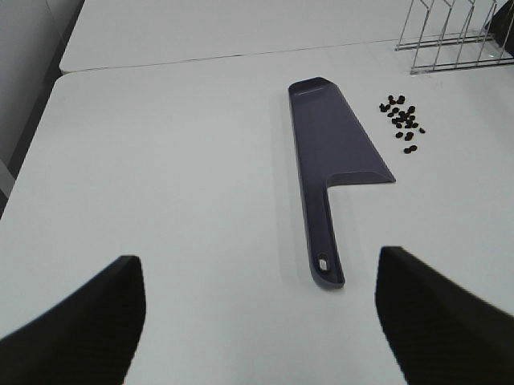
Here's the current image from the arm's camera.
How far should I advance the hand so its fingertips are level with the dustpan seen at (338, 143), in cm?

Along the gripper's pointing direction, the dustpan lies ahead of the fingertips by 37.1 cm.

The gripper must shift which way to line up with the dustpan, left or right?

Aligning the TCP with the dustpan requires a shift to the right.

